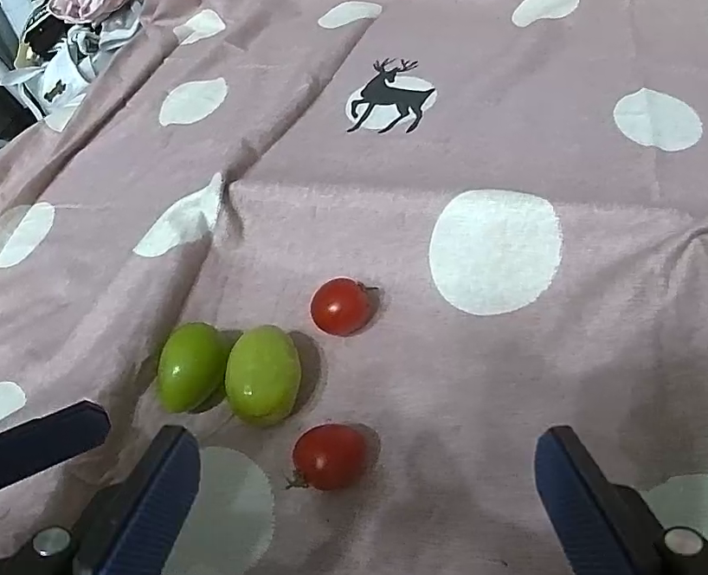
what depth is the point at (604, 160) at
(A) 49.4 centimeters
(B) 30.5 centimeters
B
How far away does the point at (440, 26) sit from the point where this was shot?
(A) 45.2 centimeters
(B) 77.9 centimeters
A
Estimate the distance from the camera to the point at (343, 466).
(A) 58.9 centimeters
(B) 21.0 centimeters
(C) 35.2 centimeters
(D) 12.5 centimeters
B
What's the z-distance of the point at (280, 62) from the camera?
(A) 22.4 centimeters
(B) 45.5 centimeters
B
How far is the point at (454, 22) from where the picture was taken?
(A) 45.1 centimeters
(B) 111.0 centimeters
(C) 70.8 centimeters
A
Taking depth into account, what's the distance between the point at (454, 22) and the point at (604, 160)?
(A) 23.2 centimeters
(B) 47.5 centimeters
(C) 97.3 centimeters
A
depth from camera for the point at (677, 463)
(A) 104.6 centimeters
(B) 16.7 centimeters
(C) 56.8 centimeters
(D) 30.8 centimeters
B
